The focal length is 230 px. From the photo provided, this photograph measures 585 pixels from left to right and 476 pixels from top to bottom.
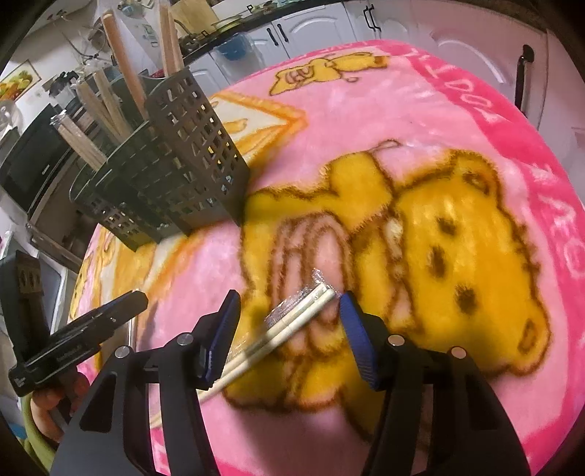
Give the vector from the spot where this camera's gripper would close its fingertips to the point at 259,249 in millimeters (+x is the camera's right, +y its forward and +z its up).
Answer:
(-23, 29, 30)

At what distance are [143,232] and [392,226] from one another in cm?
23.8

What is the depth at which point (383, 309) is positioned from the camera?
106 millimetres

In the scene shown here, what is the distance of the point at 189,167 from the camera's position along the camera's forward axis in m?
0.135

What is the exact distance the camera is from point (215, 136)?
0.163 meters

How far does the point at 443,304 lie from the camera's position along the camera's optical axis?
0.306 ft

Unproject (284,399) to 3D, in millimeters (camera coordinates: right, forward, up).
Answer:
(-3, 100, -87)

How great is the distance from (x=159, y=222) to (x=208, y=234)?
0.066 meters

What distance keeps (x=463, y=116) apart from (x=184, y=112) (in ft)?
0.794

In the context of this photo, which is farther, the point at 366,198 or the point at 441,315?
the point at 366,198

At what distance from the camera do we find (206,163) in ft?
0.488

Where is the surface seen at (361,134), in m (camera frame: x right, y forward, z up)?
(0.063, 0.176, 0.094)

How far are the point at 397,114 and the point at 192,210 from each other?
211 millimetres

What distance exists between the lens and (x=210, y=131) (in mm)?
157

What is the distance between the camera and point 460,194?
0.373ft

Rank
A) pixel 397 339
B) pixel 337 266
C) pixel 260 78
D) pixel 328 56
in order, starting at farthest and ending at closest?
pixel 260 78
pixel 328 56
pixel 337 266
pixel 397 339

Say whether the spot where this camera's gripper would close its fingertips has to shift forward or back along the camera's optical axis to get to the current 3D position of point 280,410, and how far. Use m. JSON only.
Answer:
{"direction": "back", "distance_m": 0.032}

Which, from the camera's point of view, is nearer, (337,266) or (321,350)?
(321,350)

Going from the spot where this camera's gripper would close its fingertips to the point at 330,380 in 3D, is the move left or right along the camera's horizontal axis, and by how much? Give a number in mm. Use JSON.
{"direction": "right", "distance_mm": 19}

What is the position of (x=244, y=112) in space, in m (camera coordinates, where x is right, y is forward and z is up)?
(-0.071, 0.305, 0.200)

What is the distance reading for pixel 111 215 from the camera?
0.596 ft

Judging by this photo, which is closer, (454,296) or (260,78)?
(454,296)

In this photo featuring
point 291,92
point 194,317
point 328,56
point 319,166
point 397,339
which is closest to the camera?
point 397,339

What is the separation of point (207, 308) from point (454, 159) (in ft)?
0.684

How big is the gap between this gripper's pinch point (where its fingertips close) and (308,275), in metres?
0.019

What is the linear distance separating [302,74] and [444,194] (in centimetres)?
32.6

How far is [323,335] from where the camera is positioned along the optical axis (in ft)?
0.368
